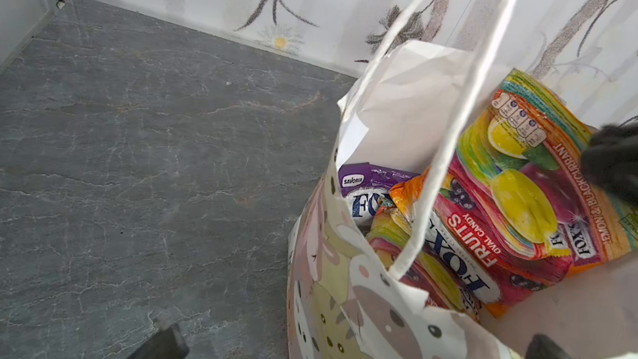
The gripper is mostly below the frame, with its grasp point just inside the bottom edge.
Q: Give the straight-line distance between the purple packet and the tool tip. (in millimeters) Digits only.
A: 195
